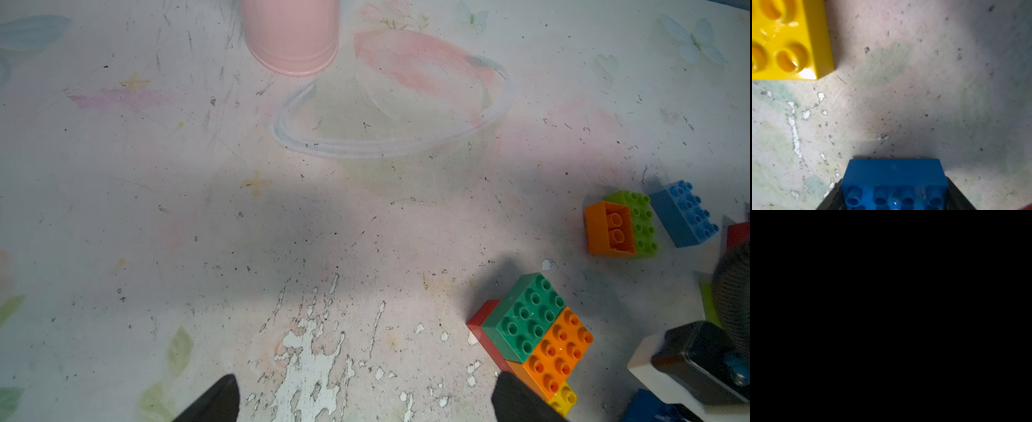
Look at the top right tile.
Q1. From the end effector's own viewpoint, up or down to point at the blue brick at <894, 182>?
[a] up
[b] down
A1. [a]

